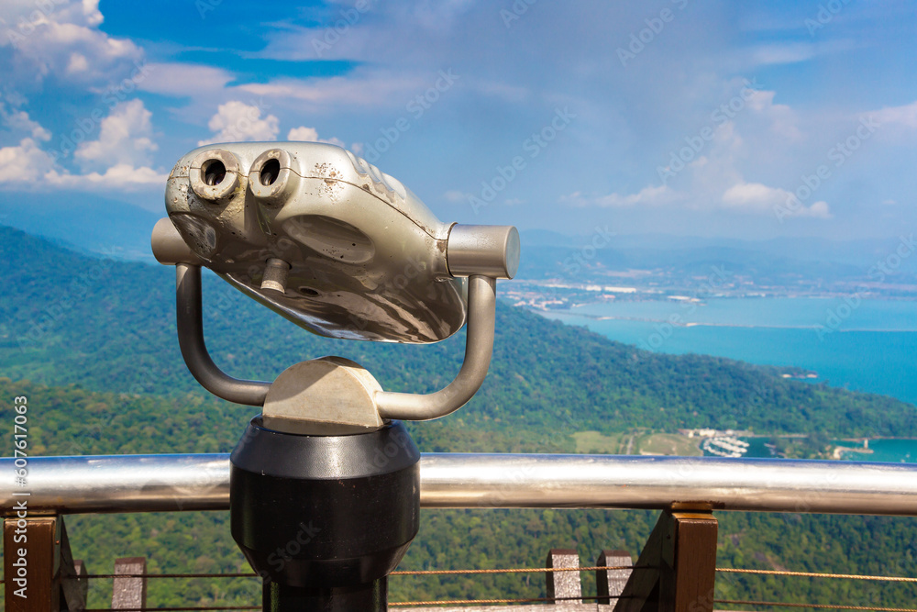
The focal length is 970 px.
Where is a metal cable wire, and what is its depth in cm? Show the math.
Pixel: (393, 574)
Endpoints: (91, 574), (632, 565)
Span in the image = √((632 − 91)² + (574 − 565)²) = 541 px
Physical span ≈ 100.0 cm
Depth = focal length × physical span ÷ span in the image = 970 × 100.0 ÷ 541 = 179.3 cm
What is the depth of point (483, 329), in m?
1.69
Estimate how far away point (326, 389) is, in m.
1.68
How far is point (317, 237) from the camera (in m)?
1.52
